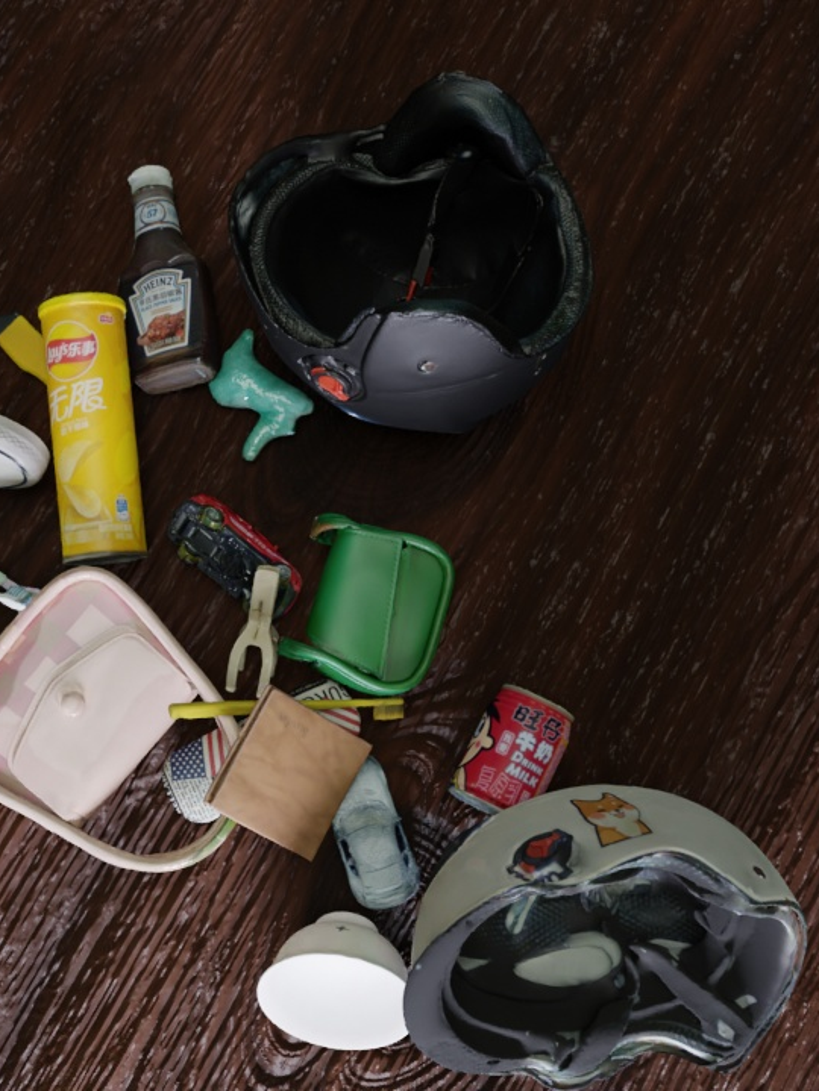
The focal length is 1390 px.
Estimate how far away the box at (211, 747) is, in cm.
109.3
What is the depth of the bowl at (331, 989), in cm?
103.3
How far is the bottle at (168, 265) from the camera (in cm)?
117.4
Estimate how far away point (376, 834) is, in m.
1.056
